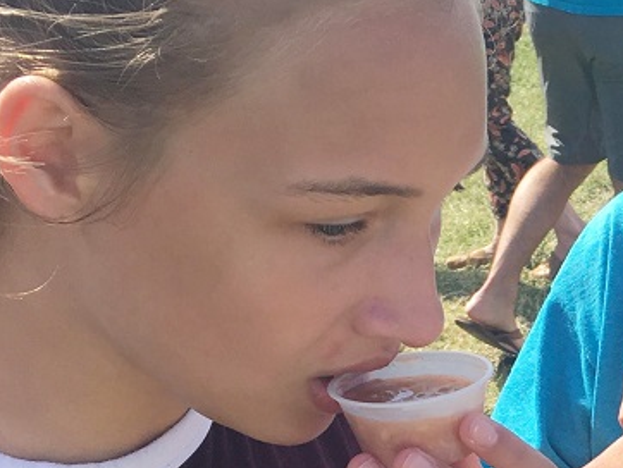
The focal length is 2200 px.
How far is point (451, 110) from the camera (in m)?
1.065
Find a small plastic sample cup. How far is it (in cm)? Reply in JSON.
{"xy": [415, 401], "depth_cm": 110.7}
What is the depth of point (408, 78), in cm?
104.6
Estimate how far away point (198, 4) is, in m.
1.034
